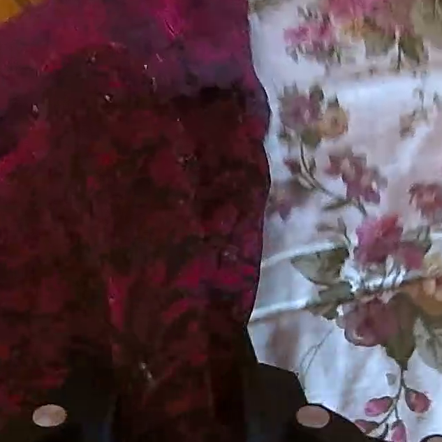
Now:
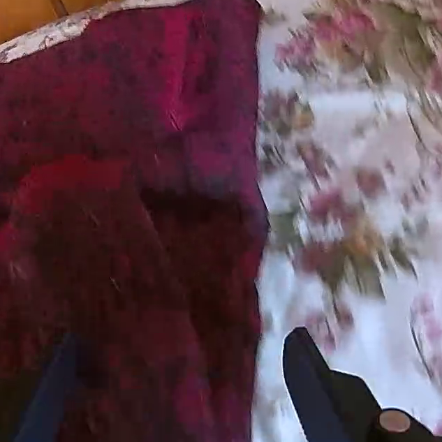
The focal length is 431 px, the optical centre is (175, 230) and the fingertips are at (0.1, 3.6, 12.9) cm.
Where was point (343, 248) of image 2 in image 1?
[409, 302]
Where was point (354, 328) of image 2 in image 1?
[431, 413]
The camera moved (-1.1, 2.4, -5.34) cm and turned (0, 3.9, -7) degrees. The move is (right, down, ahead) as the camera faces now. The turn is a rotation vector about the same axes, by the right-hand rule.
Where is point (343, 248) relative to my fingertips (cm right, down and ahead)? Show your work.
Same point in image 1: (409, 302)
Lens distortion: too large to triangulate
Estimated depth ≈ 18.4 cm
Right of the camera ≈ 7.6 cm
Down from the camera ≈ 0.8 cm
Offset = (right, down, depth) - fingertips = (7.6, 0.8, 18.4) - (0.1, 3.6, 12.9) = (7.5, -2.8, 5.5) cm
Between the fingers? no
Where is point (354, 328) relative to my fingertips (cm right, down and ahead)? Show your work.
Same point in image 1: (431, 413)
Lens distortion: too large to triangulate
Estimated depth ≈ 16.2 cm
Right of the camera ≈ 7.3 cm
Down from the camera ≈ 4.0 cm
Offset = (right, down, depth) - fingertips = (7.3, 4.0, 16.2) - (0.1, 3.6, 12.9) = (7.2, 0.4, 3.3) cm
Between the fingers? no
